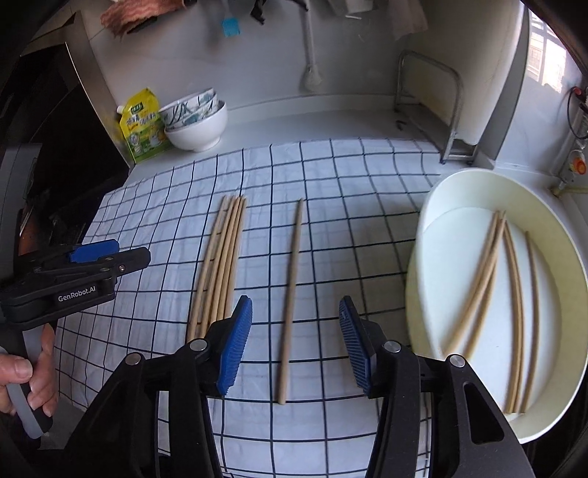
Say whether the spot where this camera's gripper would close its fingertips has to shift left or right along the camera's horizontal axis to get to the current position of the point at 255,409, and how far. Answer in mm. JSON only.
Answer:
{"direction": "left", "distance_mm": 37}

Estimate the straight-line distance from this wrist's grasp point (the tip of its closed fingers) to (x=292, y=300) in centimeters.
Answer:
9.5

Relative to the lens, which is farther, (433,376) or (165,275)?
(165,275)

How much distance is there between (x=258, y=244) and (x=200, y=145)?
27.1cm

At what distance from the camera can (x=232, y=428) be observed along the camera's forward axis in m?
0.156

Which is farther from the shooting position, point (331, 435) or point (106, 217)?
point (106, 217)

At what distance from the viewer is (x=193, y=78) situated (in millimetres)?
346

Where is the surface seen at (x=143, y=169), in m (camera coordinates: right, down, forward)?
(-0.363, -0.196, 0.429)

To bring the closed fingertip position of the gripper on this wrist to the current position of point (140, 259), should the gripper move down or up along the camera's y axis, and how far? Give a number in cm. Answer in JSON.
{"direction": "up", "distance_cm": 3.0}

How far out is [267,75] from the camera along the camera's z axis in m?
0.370

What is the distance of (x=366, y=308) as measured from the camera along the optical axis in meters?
0.209

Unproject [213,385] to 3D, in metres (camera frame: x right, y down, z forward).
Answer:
(-0.027, 0.044, 0.062)

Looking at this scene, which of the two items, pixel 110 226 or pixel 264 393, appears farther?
pixel 110 226

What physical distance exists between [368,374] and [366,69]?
53.3 centimetres

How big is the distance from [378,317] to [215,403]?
180mm

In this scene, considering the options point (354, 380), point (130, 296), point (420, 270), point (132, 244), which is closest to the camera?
point (420, 270)

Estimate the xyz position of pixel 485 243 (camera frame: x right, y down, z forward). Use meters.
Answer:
(0.225, -0.009, 0.196)

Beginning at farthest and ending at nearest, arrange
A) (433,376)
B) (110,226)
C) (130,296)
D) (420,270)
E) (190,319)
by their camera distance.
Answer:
1. (110,226)
2. (130,296)
3. (190,319)
4. (420,270)
5. (433,376)

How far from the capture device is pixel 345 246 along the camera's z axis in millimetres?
249

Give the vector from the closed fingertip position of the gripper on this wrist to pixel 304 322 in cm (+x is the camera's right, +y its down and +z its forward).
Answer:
(0.8, 3.2, 8.1)

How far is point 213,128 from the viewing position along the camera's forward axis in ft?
1.177

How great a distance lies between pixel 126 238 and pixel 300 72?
0.467m

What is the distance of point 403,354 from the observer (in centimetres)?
6.9

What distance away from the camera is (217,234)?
279 mm

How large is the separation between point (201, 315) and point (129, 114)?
1.708 ft

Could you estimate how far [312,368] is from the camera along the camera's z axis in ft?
0.609

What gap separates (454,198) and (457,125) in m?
0.147
